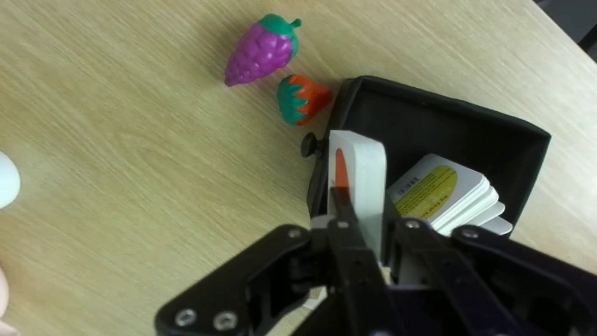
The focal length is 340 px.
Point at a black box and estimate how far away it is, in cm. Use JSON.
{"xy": [423, 122], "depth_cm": 33.3}
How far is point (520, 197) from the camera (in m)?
0.289
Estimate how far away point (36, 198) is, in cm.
36.1
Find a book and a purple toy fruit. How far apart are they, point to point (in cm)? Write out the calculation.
Book: at (442, 192), depth ≈ 26.3 cm
Purple toy fruit: at (268, 45), depth ≈ 28.0 cm
Difference across the image ≈ 18.1 cm
Depth difference = 28.0 − 26.3 = 1.7 cm
Straight-line distance = √(difference across the image² + depth difference²) = √(18.1² + 1.7²) = 18.2 cm
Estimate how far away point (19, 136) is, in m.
0.345
